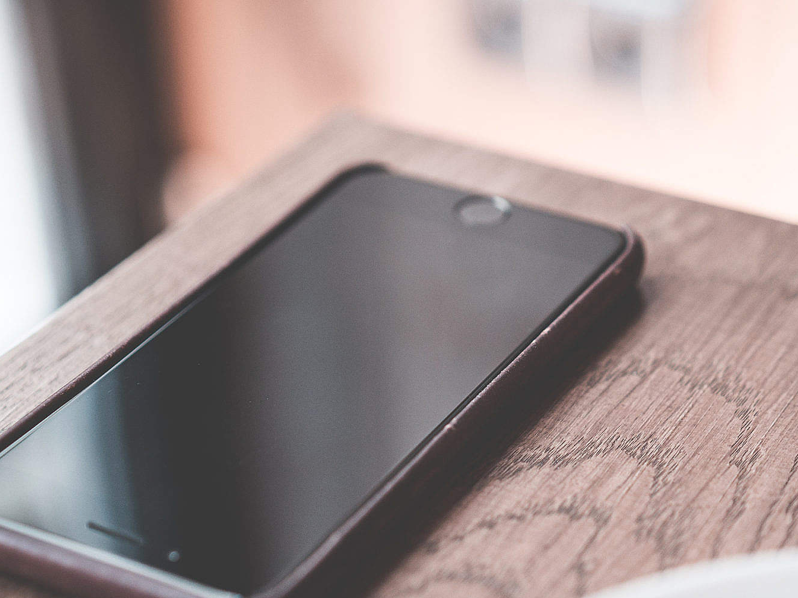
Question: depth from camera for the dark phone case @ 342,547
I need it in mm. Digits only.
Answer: 334

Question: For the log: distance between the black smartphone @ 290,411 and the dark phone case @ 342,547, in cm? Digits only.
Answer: 4.8

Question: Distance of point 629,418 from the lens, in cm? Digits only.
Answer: 38.1

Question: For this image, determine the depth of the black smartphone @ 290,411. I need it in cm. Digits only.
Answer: 37.2

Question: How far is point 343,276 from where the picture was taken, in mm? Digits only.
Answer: 413

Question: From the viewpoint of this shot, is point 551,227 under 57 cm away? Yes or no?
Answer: Yes.

